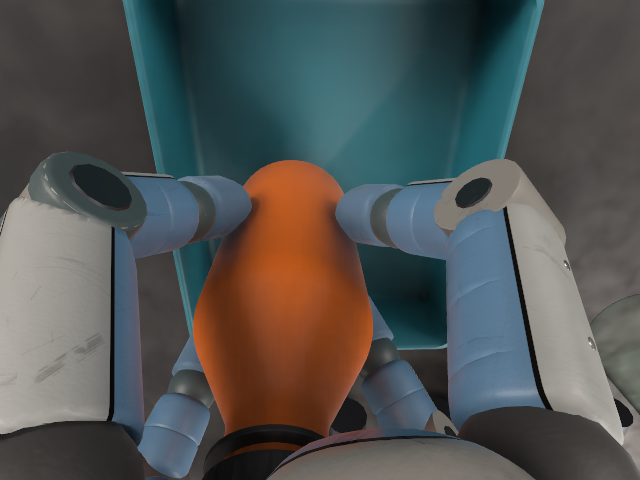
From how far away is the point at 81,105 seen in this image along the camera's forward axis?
0.638ft

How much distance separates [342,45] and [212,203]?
11.4 cm

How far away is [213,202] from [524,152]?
7.18 inches

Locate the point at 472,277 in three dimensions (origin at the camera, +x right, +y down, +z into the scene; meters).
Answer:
(0.027, 0.007, 0.068)

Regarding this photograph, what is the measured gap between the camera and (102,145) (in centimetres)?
20.5

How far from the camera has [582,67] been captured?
0.639ft

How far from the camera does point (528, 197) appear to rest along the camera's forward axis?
77 millimetres

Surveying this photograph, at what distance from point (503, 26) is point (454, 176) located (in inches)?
2.95

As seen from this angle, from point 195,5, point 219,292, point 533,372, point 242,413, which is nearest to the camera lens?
point 533,372

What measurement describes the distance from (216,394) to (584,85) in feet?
0.749

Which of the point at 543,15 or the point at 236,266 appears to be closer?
the point at 236,266

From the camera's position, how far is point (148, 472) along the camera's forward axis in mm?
123

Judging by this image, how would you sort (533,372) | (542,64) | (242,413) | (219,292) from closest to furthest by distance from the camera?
(533,372) → (242,413) → (219,292) → (542,64)

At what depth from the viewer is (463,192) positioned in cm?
8.7

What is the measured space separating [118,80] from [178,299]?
0.137 metres

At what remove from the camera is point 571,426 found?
4.6 centimetres

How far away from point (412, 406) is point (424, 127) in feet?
0.456

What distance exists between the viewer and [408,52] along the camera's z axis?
185 mm

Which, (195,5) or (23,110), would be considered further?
(23,110)

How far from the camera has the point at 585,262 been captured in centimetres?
25.5

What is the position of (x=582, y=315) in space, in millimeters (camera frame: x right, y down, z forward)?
(42, 12, 62)

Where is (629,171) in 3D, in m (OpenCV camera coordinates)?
(0.182, -0.040, 0.224)

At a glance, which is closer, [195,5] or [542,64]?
[195,5]
